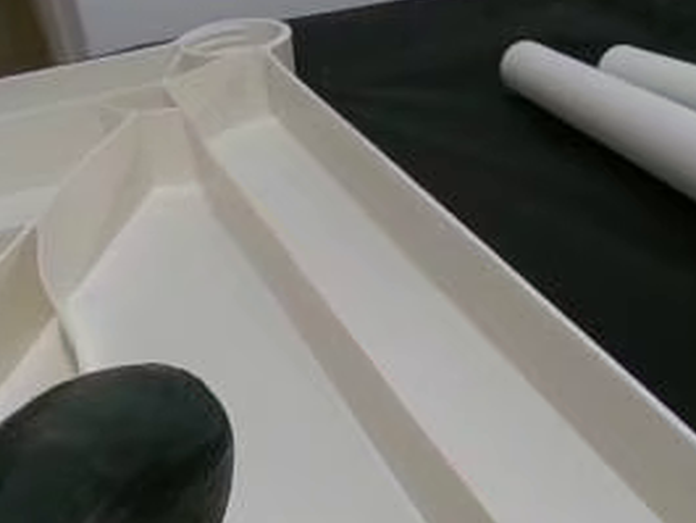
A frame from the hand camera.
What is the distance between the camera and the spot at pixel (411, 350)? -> 30.4 centimetres
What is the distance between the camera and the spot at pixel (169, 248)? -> 39.2 centimetres
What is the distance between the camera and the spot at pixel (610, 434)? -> 25.3 centimetres
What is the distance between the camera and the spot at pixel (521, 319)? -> 29.0 centimetres
